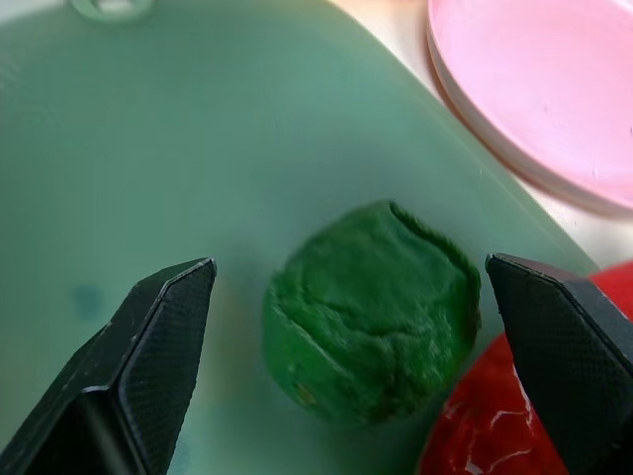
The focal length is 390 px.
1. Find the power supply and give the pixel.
I don't see a power supply.
2. Along the viewing direction, how far away is the surface at (386,97)? I need it in m. Round it. Tell me briefly.
About 0.19 m from the camera.
3. Is there a dark-green vegetable in this image?
yes
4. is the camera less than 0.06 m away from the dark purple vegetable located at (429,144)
No dark purple vegetable in view, so I can't say.
5. How far is the surface at (449,128) from me, looking through this camera? I need it in m. Round it. Answer in a sentence.
The surface at (449,128) sits about 0.19 m away.
